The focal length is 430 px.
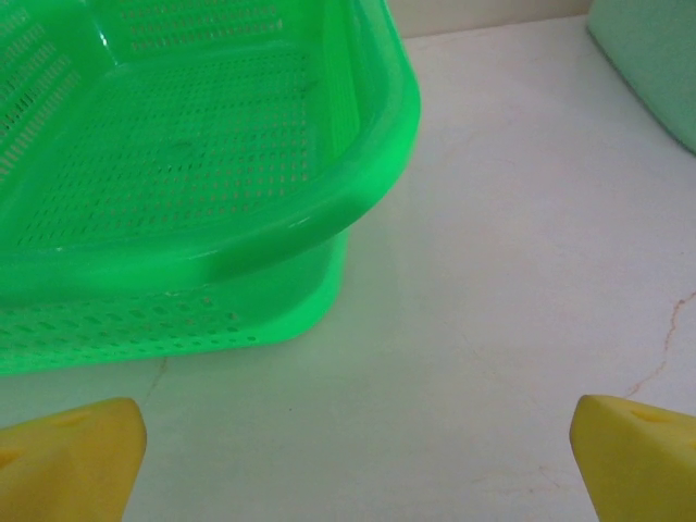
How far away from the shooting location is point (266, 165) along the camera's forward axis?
0.850 ft

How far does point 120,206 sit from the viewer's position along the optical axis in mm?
249

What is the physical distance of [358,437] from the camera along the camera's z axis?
154 millimetres

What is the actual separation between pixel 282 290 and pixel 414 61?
0.275 meters

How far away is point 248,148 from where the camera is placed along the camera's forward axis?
0.898ft

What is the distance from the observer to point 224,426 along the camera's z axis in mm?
162

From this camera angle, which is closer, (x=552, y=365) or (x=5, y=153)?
(x=552, y=365)

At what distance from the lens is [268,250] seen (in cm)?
9.4

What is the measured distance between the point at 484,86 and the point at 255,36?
205 millimetres

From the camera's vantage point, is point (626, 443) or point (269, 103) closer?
point (626, 443)

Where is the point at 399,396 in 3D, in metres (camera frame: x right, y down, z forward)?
(0.019, 0.052, 0.162)

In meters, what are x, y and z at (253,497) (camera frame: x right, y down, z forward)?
(-0.032, 0.081, 0.144)

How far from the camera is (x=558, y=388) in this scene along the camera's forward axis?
0.157m

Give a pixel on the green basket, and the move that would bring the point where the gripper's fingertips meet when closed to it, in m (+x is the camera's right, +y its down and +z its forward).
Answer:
[218, 162], offset (-0.083, -0.096, 0.174)

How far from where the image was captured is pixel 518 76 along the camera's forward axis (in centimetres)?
30.8

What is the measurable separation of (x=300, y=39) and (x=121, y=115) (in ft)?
0.528

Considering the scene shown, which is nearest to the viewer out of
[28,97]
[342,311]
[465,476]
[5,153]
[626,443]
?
[626,443]

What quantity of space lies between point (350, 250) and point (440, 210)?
54 mm
